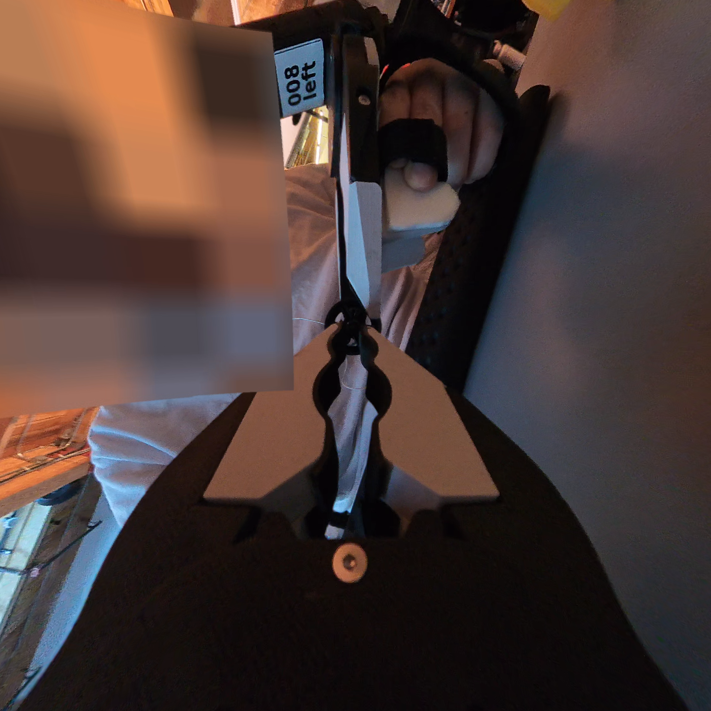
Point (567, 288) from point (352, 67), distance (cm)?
Approx. 14.9 centimeters.
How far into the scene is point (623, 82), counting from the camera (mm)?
Approx. 167 millimeters.
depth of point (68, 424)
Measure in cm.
Approx. 389.5 centimeters.
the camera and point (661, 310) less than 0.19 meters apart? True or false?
True.
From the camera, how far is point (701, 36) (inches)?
Approx. 5.1 inches.
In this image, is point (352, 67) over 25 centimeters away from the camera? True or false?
False.
